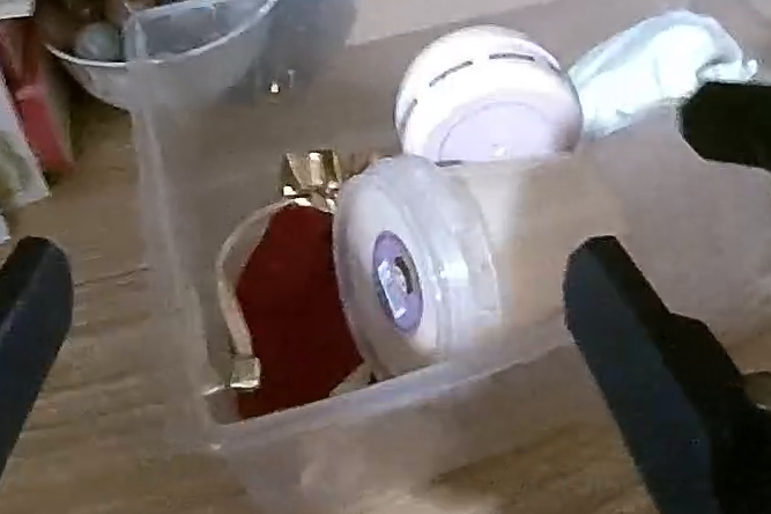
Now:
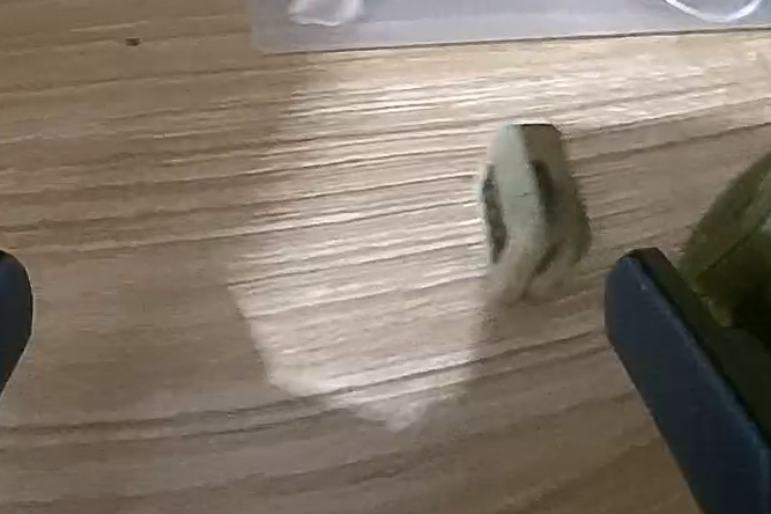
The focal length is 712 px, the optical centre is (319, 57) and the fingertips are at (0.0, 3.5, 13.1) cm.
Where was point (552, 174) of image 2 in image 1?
out of view
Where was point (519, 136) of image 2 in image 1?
out of view
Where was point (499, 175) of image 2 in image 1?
out of view
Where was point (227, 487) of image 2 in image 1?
out of view
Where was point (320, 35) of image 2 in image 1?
[334, 498]
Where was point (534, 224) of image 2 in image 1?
out of view
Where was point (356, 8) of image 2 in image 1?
[368, 478]
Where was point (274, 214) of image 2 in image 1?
out of view
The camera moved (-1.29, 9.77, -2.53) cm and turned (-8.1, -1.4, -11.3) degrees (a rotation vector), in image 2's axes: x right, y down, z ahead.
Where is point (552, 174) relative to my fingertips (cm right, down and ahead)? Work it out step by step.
In image 1: out of view, so can't triangulate
Estimated depth ≈ 14.8 cm
Right of the camera ≈ 5.1 cm
Down from the camera ≈ 2.6 cm
Offset = (right, down, depth) − fingertips = (5.1, 2.6, 14.8) − (0.0, 3.5, 13.1) = (5.1, -0.9, 1.7) cm
Is that point where the fingertips would close? no
